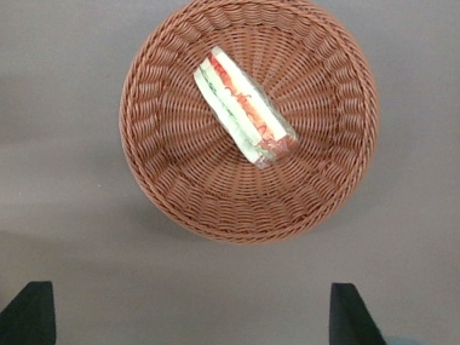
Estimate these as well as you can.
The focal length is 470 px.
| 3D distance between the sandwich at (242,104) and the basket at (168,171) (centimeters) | 15 |
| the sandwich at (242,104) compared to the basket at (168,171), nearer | sandwich |
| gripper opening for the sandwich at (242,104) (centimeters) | 5 |
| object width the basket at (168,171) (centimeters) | 29 |
